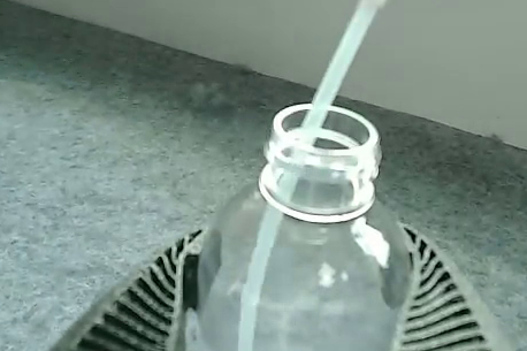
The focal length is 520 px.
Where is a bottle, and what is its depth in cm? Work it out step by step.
Pixel: (335, 287)
Edges: (200, 256), (409, 266)
Size in pixels = √((409 − 200)² + (266 − 256)²) = 209 px
Real size ≈ 4.6 cm
Distance = focal length × real size / size in pixels = 520 × 4.6 / 209 = 11.4 cm
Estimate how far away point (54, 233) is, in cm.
30.4
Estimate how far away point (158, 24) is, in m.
0.552
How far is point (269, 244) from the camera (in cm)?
10.7
